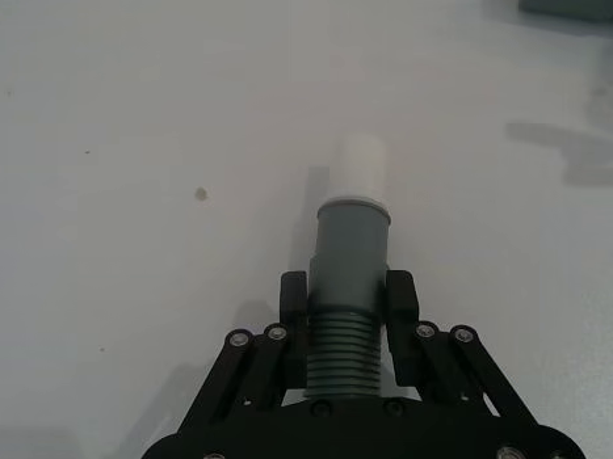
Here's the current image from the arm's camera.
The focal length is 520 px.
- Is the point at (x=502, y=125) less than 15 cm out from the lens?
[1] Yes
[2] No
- 2
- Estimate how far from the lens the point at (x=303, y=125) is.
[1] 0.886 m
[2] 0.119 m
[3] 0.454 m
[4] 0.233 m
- 4
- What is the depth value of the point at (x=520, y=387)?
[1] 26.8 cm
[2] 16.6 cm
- 2
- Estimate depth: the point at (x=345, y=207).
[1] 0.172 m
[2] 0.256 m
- 1
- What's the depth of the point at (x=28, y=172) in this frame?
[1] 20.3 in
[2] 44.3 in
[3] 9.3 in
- 3
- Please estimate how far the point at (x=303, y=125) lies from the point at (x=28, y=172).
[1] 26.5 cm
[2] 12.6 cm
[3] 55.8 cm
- 2
